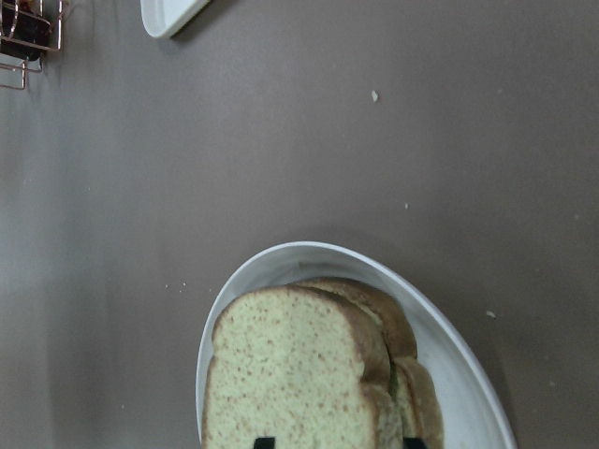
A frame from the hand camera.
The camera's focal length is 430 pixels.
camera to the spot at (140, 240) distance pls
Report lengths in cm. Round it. 40 cm
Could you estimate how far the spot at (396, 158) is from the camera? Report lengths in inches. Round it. 8 in
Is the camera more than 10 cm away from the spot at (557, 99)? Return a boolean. True
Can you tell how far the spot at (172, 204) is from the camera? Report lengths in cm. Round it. 36 cm
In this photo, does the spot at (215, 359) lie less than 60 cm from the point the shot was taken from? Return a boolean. True
